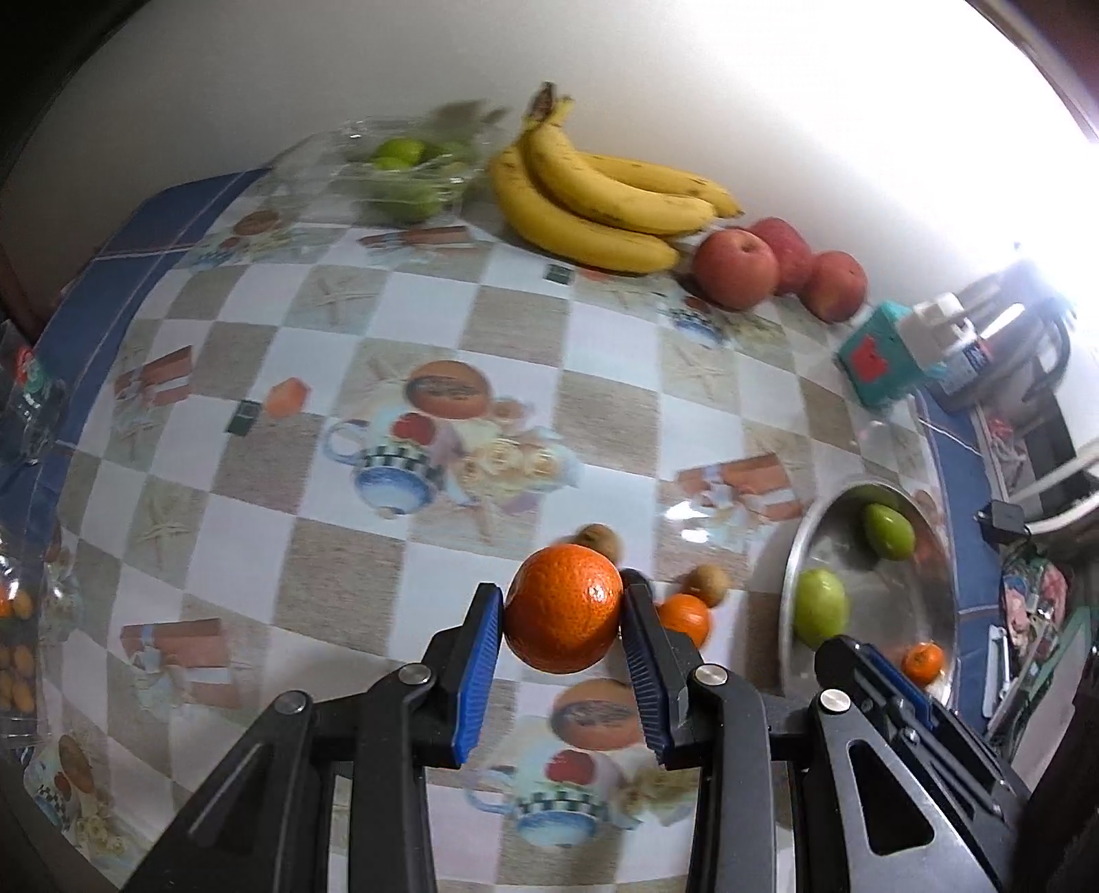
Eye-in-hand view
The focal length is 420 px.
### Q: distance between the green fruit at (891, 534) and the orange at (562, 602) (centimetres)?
That's roughly 28.1 cm.

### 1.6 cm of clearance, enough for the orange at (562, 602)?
no

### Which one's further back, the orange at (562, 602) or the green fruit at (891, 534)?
The green fruit, I'd say.

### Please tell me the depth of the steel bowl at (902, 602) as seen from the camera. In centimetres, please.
Depth: 25.5 cm.

